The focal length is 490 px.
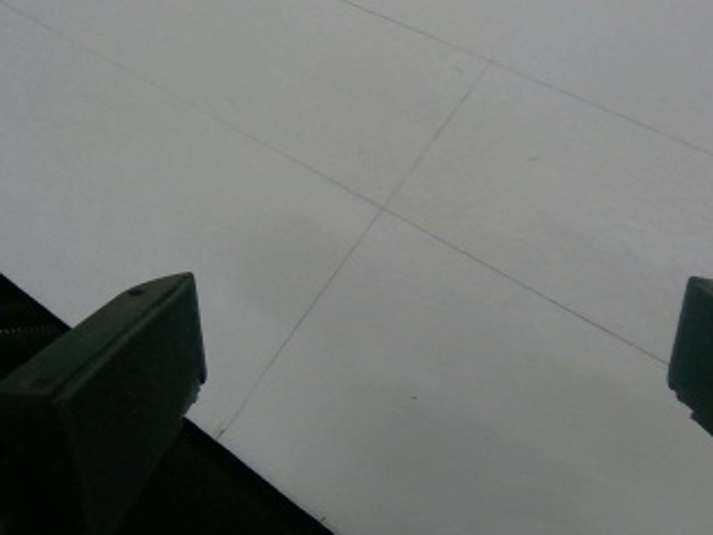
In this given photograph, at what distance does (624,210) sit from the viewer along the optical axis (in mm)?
189

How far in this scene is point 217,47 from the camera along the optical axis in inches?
9.85

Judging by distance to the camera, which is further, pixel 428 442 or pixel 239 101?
pixel 239 101

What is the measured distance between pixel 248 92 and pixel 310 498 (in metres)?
0.181

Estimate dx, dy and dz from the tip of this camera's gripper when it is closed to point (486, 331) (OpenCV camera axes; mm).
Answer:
(33, 17, 68)

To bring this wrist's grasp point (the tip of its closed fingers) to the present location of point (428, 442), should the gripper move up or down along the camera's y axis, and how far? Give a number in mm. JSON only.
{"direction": "down", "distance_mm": 55}

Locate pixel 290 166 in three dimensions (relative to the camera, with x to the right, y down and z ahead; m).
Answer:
(-0.029, -0.045, 0.218)

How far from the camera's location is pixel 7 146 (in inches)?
9.52

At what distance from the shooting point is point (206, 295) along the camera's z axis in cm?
20.0

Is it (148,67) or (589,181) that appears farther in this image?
(148,67)

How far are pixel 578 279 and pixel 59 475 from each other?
6.78 inches

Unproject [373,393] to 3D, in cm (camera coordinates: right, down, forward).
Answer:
(0.6, 4.6, 17.6)

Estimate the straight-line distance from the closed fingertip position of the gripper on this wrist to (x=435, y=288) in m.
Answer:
0.078

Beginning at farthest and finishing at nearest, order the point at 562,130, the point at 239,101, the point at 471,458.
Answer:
1. the point at 239,101
2. the point at 562,130
3. the point at 471,458

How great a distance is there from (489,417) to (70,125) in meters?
0.233

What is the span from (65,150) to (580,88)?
0.241m

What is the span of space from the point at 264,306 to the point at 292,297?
0.47 inches

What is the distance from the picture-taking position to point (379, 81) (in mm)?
229

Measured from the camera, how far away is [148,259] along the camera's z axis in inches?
8.23

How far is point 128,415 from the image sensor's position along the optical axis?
0.073m

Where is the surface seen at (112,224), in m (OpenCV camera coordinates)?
(-0.106, -0.019, 0.218)

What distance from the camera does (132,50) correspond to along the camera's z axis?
257 millimetres

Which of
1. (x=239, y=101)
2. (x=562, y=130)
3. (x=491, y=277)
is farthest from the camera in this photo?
(x=239, y=101)

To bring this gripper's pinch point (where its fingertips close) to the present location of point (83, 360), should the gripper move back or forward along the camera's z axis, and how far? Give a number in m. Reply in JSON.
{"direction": "back", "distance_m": 0.045}

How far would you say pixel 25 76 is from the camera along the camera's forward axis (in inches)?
10.17

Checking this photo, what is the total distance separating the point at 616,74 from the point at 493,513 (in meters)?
0.194
